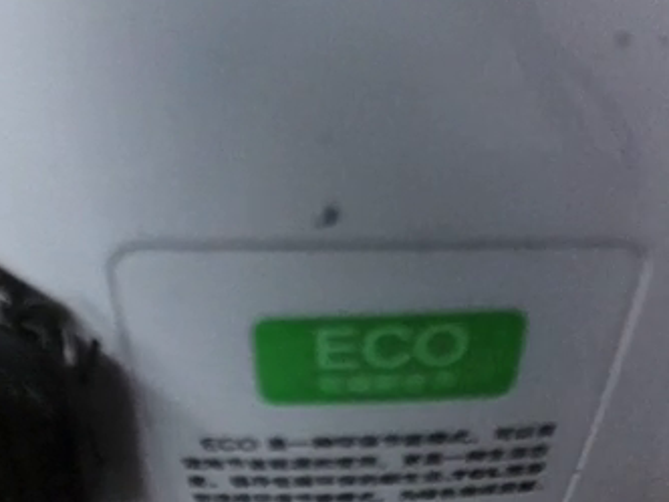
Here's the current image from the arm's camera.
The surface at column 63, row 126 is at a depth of 43 millimeters.
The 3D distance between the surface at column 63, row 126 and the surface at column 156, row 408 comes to 23 millimeters.
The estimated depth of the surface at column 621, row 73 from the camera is 40 millimeters.
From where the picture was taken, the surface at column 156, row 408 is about 52 millimeters away.
